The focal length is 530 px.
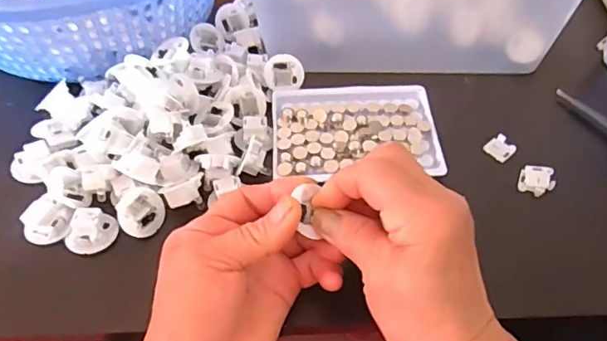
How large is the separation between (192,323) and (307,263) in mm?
84

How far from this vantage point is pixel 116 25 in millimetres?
415

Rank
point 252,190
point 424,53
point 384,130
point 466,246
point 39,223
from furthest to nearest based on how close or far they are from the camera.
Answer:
1. point 424,53
2. point 384,130
3. point 39,223
4. point 252,190
5. point 466,246

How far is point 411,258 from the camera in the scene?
24.7 cm

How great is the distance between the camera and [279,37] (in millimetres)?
468

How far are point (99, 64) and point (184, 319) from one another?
0.834 ft

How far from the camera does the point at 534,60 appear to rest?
0.46 meters

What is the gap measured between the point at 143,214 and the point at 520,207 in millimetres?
272

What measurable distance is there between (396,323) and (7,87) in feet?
1.27

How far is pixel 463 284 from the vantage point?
251 mm

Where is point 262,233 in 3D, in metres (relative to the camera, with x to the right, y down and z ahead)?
(-0.022, 0.034, 0.291)

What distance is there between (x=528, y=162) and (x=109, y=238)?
1.031 ft

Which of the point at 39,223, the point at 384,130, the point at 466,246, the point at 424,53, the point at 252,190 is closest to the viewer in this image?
the point at 466,246

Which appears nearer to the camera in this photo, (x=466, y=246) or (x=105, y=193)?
(x=466, y=246)

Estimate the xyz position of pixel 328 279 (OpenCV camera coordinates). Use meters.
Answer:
(0.015, 0.062, 0.302)

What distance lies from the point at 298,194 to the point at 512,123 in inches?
8.80

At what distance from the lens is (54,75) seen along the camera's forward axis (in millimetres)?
445

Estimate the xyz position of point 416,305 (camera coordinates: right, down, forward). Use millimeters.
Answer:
(54, 64, 246)

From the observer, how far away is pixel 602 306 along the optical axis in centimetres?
33.0

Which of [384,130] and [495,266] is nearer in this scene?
[495,266]

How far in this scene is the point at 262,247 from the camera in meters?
0.29

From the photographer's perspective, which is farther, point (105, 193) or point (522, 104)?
point (522, 104)

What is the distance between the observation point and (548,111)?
1.459 ft
